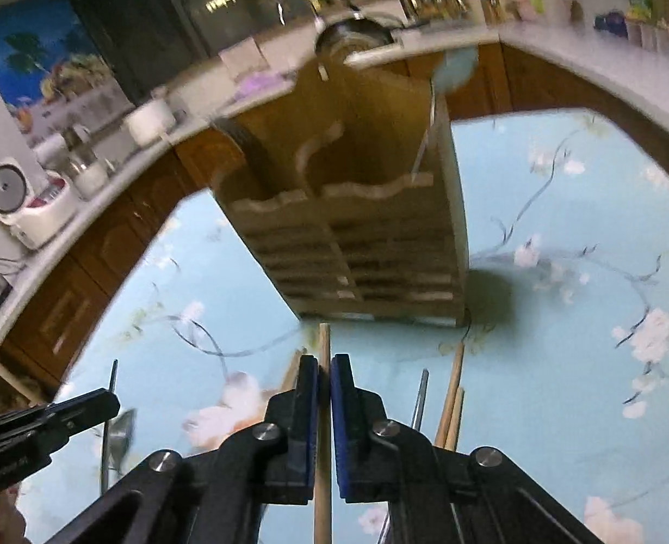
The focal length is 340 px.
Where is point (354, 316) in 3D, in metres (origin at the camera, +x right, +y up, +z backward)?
(0.016, -0.035, -0.263)

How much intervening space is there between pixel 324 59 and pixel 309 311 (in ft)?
0.620

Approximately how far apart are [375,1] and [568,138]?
1358 millimetres

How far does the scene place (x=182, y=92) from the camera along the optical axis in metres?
1.654

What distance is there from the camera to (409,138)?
0.648 ft

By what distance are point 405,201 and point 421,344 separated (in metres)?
0.106

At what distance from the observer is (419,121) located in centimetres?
18.8

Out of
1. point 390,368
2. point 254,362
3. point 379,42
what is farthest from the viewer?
point 379,42

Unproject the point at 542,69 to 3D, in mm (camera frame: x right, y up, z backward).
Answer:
(534, 513, -615)

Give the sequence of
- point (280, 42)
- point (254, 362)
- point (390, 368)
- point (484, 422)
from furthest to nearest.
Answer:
point (280, 42) → point (254, 362) → point (390, 368) → point (484, 422)

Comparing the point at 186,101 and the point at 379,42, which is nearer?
the point at 379,42

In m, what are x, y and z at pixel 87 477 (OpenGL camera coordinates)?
(-0.240, -0.202, -0.214)

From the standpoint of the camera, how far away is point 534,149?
33.9 centimetres

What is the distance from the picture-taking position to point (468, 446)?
0.161m

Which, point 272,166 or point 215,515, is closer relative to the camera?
point 215,515

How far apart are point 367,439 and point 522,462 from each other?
0.431ft

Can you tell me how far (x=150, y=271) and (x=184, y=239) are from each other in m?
0.074

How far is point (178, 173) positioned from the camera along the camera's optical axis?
53.73 inches

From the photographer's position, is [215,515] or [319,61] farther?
[319,61]

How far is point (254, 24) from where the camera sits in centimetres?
146.6

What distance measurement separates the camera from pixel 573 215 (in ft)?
0.810

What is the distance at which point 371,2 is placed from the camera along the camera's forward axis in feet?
3.839

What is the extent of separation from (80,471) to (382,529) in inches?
11.90
